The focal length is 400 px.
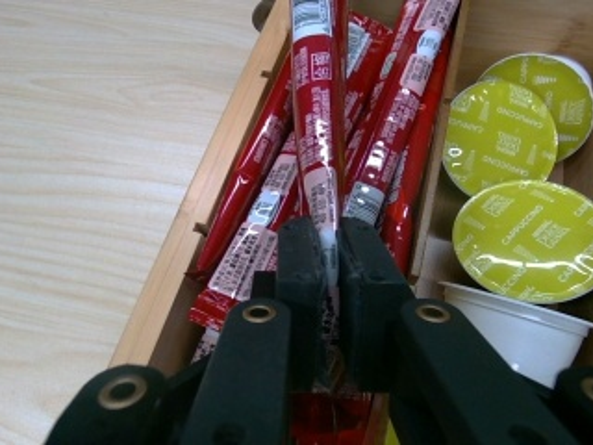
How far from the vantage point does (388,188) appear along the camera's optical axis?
0.465 ft

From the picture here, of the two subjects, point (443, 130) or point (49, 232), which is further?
point (49, 232)

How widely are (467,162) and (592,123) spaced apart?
0.177 ft

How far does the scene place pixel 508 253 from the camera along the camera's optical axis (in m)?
0.151

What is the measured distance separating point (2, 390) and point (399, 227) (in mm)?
205

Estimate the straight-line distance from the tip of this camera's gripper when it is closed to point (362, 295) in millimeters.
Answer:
38

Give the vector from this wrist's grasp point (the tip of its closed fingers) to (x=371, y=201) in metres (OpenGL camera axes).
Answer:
(0.019, 0.014, -0.024)

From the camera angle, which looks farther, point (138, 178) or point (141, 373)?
point (138, 178)

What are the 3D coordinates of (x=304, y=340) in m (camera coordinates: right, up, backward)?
(0.002, -0.023, -0.078)

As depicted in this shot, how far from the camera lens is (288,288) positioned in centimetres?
7.6

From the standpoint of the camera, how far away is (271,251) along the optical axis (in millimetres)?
134

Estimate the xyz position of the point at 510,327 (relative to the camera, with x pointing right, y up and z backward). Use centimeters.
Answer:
(6.9, -3.4, -13.2)

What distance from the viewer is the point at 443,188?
0.198m

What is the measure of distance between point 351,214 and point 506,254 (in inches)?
2.63

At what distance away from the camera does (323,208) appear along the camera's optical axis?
0.341 feet

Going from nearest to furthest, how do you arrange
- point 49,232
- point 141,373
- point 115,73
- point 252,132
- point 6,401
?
point 141,373, point 252,132, point 6,401, point 49,232, point 115,73

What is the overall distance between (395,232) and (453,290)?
32mm

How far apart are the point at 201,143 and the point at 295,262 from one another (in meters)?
0.181

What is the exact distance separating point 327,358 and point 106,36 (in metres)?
0.306

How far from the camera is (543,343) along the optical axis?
129mm

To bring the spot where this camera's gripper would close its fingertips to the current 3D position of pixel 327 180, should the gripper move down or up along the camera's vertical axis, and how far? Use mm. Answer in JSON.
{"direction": "up", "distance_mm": 17}

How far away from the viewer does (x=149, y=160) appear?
243 millimetres

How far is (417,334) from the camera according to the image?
6.7cm

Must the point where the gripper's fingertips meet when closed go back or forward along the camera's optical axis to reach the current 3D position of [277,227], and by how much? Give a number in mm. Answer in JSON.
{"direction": "forward", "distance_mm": 25}

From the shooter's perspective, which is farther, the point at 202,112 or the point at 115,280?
the point at 202,112

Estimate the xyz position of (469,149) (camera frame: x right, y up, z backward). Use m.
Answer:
(0.073, 0.031, -0.171)

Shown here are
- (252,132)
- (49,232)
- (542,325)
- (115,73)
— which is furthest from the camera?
(115,73)
